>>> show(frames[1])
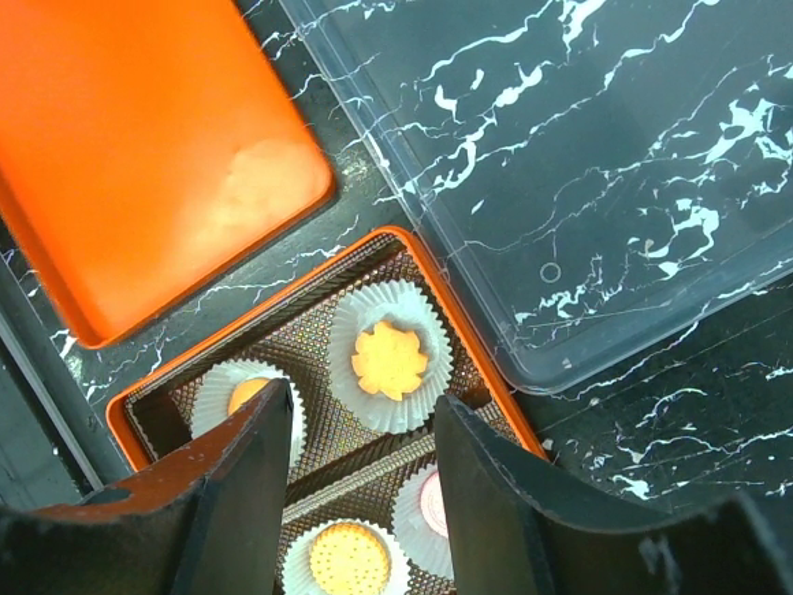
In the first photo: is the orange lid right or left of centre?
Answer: left
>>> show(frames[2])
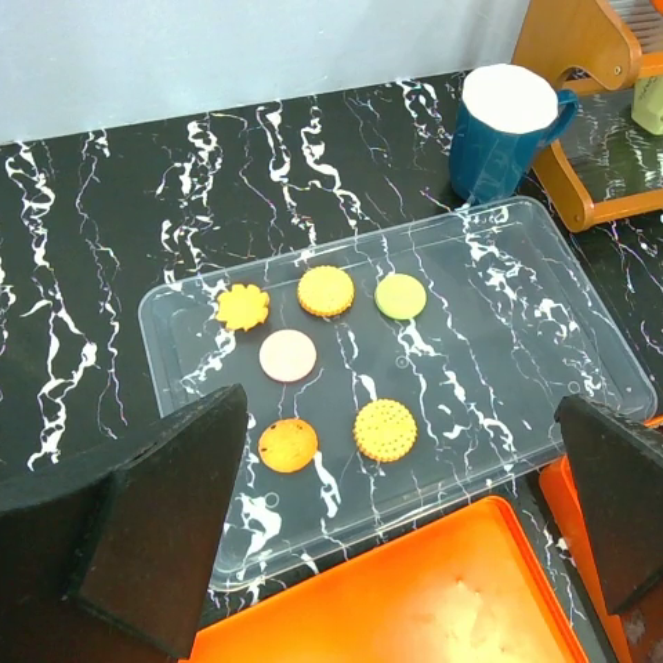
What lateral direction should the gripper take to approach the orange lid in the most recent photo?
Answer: right
